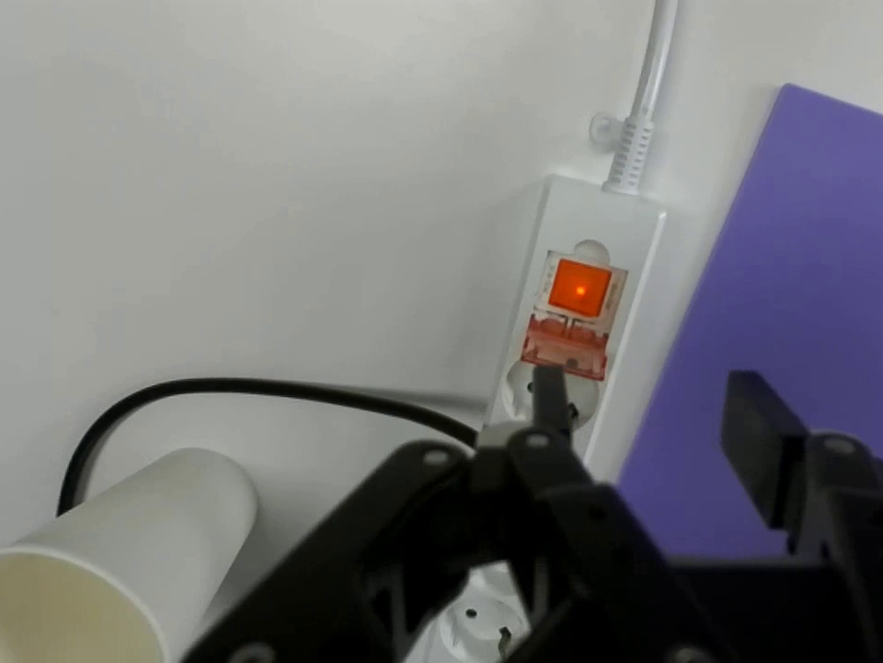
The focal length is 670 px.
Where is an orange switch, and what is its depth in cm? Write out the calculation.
Location: (582, 279)
Edges: (553, 280), (606, 295)
Apparent span = √((606 - 553)² + (295 - 280)²) = 55 px
True span ≈ 2.2 cm
Distance = focal length · true span / apparent span = 670 · 2.2 / 55 = 26.8 cm
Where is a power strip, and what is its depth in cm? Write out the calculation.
Location: (599, 226)
Edges: (516, 301), (627, 330)
Apparent span = √((627 - 516)² + (330 - 301)²) = 115 px
True span ≈ 4.7 cm
Distance = focal length · true span / apparent span = 670 · 4.7 / 115 = 27.4 cm
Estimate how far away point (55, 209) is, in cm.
31.4
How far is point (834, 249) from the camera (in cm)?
29.7
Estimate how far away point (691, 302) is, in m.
0.31
